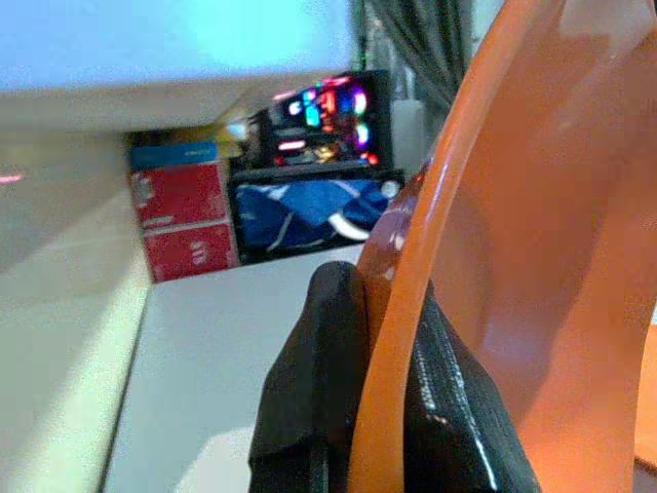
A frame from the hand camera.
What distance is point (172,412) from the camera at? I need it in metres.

0.394

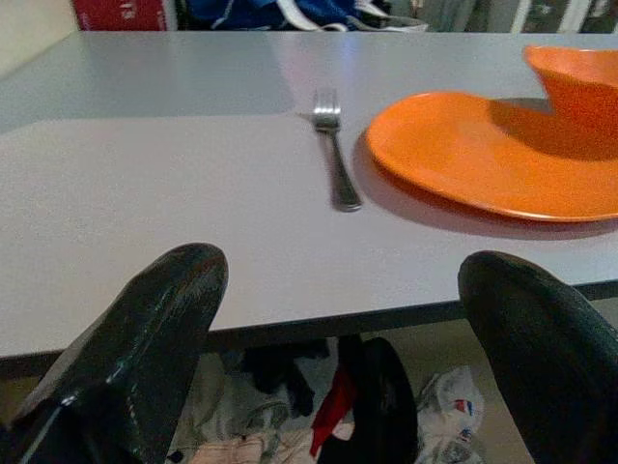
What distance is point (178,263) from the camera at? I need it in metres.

0.082

